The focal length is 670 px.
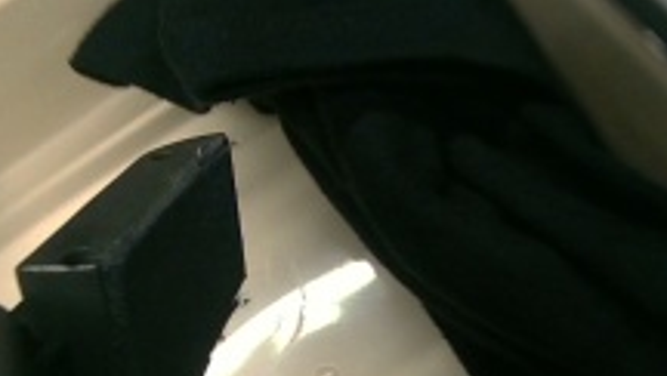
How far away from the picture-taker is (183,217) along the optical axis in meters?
0.091

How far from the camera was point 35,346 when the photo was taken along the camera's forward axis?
0.248 feet

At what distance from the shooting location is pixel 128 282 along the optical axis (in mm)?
77

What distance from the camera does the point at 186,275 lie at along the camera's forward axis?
0.091 m

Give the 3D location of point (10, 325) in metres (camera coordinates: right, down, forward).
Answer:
(-0.033, 0.014, 0.074)

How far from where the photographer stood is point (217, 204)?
0.332 ft

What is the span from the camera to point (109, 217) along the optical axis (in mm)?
85

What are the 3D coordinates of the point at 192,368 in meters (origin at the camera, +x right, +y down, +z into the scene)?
(-0.018, 0.024, 0.091)

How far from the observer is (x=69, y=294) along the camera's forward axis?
7.5 centimetres

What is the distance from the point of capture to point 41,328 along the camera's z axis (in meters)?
0.077

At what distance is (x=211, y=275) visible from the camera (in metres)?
0.098
